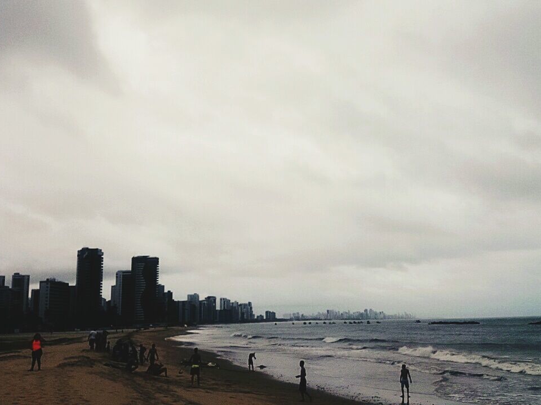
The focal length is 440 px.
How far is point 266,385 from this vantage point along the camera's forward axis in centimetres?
3101

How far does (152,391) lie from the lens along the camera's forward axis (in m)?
22.1

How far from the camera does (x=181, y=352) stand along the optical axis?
61273mm

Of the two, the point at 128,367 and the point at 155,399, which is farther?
the point at 128,367

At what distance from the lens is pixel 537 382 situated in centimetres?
3393

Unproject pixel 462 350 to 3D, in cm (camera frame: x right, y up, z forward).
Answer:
(2730, -2116, 6331)

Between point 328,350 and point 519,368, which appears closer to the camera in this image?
point 519,368

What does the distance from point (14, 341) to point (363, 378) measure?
226 feet

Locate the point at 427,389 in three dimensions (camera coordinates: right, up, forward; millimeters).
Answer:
(10843, -12966, 30719)

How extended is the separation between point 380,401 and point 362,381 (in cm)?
956

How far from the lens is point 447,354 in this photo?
5730 cm

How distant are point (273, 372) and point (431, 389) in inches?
579

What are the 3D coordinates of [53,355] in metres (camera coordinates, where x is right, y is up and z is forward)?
(-19.22, -13.55, 38.95)

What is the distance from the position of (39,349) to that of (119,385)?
6570 millimetres

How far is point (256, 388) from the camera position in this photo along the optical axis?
1155 inches

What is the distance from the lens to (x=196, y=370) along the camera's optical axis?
1060 inches

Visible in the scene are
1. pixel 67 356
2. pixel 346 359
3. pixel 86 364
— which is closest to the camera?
pixel 86 364

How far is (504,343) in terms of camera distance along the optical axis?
2954 inches

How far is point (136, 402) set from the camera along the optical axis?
18.5 meters

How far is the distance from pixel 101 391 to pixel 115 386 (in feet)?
6.58

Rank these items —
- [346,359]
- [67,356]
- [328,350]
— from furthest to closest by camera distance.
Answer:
[328,350]
[346,359]
[67,356]

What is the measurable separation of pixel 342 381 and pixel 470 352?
109ft

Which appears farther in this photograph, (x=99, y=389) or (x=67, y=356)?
(x=67, y=356)
